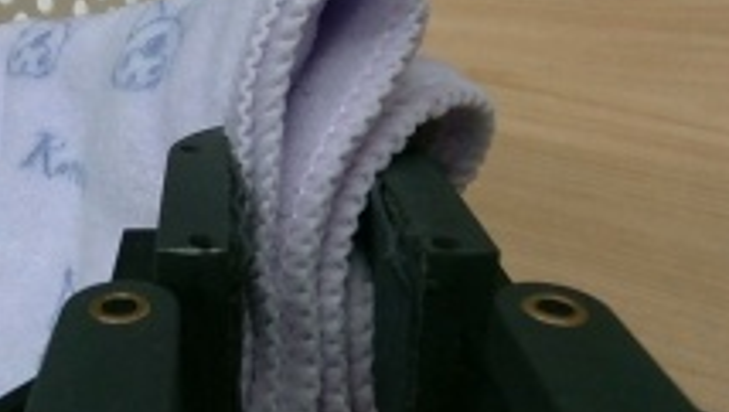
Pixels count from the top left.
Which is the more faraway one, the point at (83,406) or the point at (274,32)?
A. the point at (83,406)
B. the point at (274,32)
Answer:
B.
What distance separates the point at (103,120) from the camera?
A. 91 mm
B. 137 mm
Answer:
B.
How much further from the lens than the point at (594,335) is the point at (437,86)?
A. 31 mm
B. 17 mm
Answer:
A.
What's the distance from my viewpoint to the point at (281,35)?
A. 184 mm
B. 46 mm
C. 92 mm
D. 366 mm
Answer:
C.
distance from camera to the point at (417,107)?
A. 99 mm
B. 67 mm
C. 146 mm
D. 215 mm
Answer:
A.
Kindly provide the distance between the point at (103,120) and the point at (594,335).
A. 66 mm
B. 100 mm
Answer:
B.
